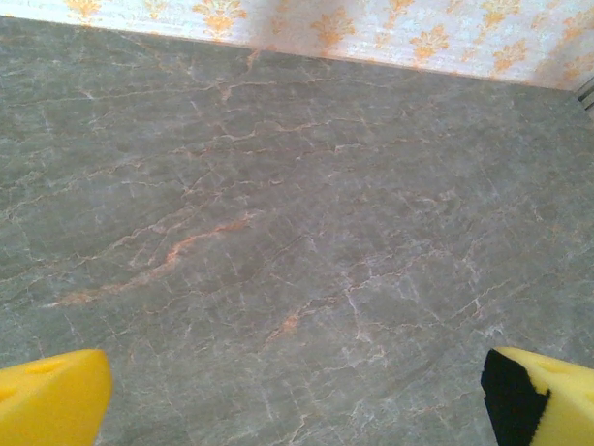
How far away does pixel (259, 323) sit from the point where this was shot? Around 0.311 m
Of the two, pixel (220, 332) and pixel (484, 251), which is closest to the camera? Pixel (220, 332)
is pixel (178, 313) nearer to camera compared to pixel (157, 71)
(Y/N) Y
